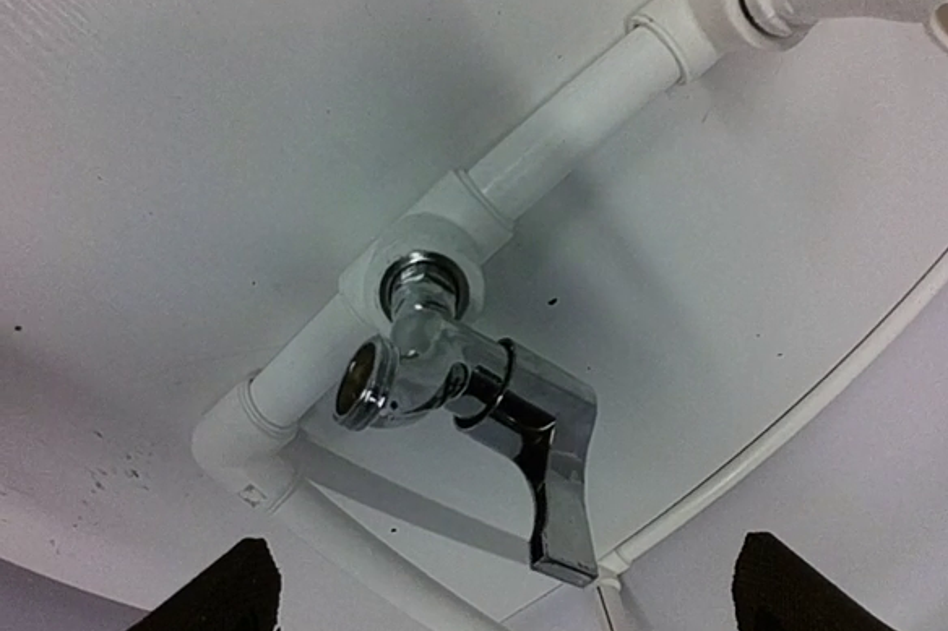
how much do i slide the jaws over and up or down so they're lined up on the silver faucet
(Unit: centimetres)
Left: 0.1 cm, then up: 0.4 cm.

if the hand moves 7.5 cm straight ahead, does it still fall short of the silver faucet
Yes or no?
No.

